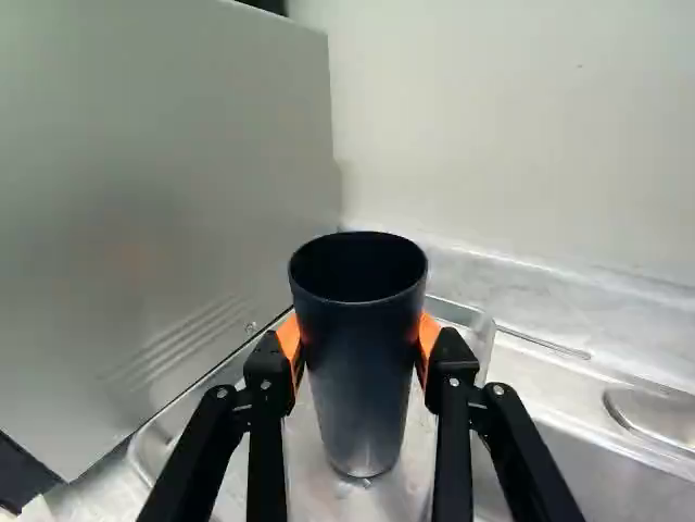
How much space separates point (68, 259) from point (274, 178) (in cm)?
16.2

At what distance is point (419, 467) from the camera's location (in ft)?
0.673

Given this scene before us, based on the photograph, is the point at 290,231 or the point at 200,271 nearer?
the point at 200,271

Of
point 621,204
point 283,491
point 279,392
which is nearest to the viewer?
point 283,491

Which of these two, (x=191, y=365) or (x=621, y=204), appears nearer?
(x=191, y=365)

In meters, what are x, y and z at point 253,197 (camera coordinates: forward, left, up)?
(0.241, 0.095, 0.069)

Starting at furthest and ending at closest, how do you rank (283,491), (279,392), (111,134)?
(111,134), (279,392), (283,491)

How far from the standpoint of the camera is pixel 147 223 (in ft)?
0.578

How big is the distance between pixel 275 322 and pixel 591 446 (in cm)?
33.5

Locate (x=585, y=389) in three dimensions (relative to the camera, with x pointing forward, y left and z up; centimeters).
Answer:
(26.9, -24.1, -12.3)

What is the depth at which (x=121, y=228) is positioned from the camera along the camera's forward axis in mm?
165

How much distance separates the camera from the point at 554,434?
0.238 m

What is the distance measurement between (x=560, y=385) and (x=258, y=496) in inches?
12.51

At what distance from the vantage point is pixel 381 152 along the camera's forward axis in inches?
14.46

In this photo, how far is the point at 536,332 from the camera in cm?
33.4

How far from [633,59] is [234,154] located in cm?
35.7

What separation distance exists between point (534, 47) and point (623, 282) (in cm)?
26.1

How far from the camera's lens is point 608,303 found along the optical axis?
0.943 feet

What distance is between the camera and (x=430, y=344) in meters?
0.126

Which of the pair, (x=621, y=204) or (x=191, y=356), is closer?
(x=191, y=356)

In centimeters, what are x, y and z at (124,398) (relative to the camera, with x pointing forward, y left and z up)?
(19.5, 17.6, -9.5)

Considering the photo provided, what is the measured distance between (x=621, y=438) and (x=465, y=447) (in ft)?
0.828

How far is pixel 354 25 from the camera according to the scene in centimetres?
31.2
